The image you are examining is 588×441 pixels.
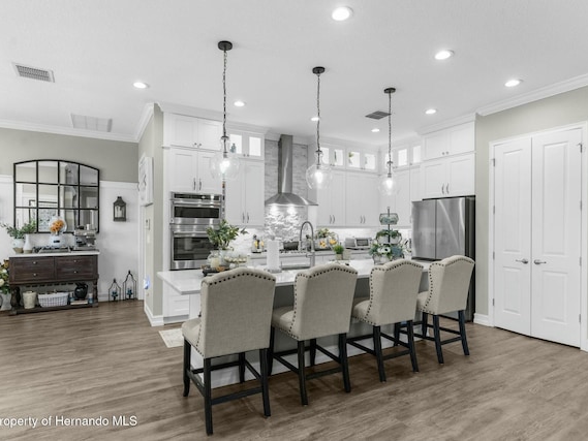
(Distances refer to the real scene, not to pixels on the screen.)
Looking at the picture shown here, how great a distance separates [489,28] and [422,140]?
10.1 ft

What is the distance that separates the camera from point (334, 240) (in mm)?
5718

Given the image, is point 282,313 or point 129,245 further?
point 129,245

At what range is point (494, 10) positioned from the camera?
2.67 meters

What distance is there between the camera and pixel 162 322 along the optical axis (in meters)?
4.68

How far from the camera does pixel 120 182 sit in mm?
6244

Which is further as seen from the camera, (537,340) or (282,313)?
(537,340)

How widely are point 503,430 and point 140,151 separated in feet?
20.0

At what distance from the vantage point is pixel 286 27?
113 inches

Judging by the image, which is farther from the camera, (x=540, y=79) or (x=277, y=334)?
(x=540, y=79)

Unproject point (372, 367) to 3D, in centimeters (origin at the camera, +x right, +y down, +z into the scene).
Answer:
(74, 139, 341)

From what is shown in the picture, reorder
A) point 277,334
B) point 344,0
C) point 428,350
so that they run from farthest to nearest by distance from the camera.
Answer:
point 428,350 → point 277,334 → point 344,0

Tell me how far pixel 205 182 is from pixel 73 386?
2.95 m

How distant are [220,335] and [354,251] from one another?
460cm

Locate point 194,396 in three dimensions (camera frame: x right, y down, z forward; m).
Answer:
(-0.78, 1.37, 2.76)

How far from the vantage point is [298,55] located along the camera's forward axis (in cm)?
333

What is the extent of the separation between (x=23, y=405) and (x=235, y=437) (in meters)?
1.66

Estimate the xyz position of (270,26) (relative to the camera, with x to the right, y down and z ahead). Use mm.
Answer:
(-192, -1554, 2846)

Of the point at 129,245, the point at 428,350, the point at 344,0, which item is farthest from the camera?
the point at 129,245

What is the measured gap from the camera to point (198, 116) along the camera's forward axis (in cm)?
494

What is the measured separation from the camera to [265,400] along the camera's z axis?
2467 millimetres

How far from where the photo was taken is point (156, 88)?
162 inches

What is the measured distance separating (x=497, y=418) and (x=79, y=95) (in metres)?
5.32
